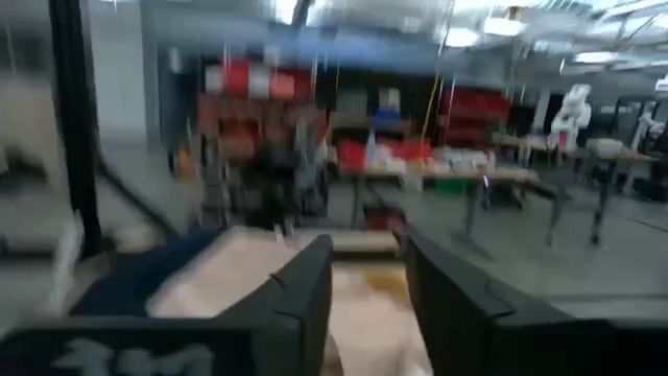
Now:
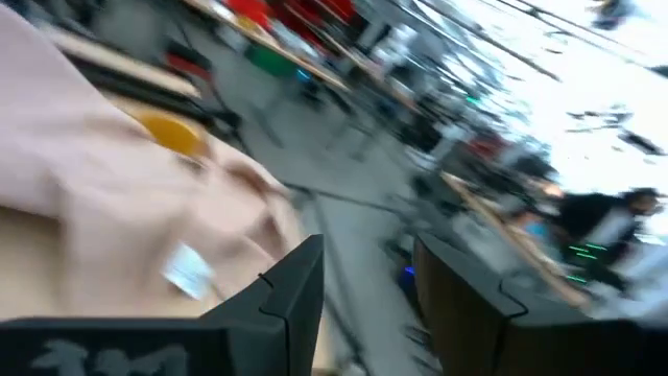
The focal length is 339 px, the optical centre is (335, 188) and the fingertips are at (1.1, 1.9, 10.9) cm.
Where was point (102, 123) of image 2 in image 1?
[342, 291]
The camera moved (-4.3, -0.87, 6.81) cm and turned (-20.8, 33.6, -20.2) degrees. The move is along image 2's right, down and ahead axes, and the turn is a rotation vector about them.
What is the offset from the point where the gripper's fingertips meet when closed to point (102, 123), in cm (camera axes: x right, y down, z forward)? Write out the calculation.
In image 1: (342, 291)
Lens distortion: small
Corrected for the turn = (342, 291) rotated by (20.8, -33.6, 20.2) degrees = (105, 127)
Parallax in y = 127 − 123 = 4 px, too small to triangulate
Depth ≈ 24.6 cm
Right of the camera ≈ -17.1 cm
Down from the camera ≈ -4.8 cm
From the fingertips = (right, down, depth) − fingertips = (-17.1, -4.8, 24.6) − (1.1, 1.9, 10.9) = (-18.2, -6.7, 13.7) cm
Between the fingers? no
